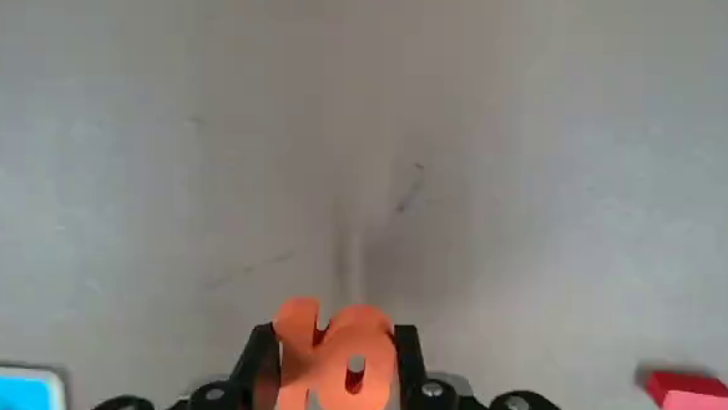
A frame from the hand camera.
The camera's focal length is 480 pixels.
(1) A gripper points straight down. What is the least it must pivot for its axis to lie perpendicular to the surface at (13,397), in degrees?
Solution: 2
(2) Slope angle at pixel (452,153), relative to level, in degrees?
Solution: 0
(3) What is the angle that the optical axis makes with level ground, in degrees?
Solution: 74
